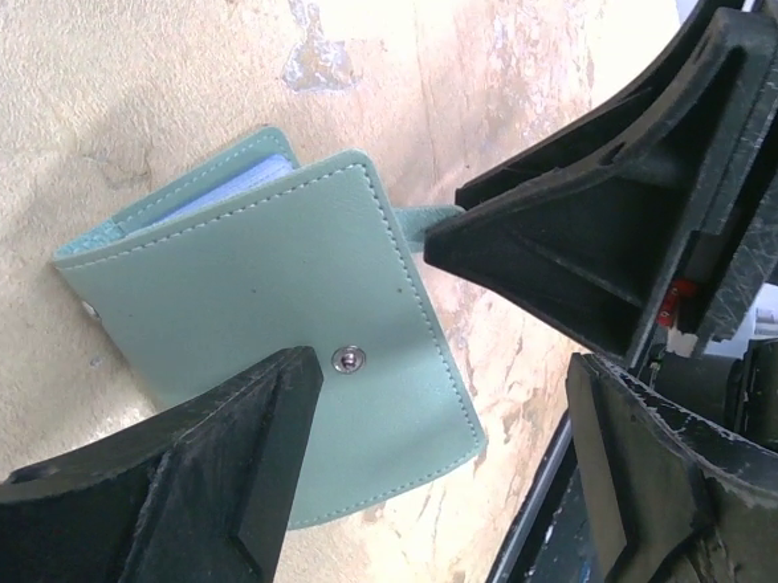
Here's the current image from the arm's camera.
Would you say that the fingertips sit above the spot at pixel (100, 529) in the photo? Yes.
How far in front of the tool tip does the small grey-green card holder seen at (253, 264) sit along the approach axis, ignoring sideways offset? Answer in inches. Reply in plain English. The approach depth from the fingertips to the small grey-green card holder seen at (253, 264) is about 0.6 inches.
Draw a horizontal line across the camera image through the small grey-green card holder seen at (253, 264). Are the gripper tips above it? No.
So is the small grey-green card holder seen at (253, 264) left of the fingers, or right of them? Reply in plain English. To bring the tool in line with the small grey-green card holder seen at (253, 264), nudge it left.
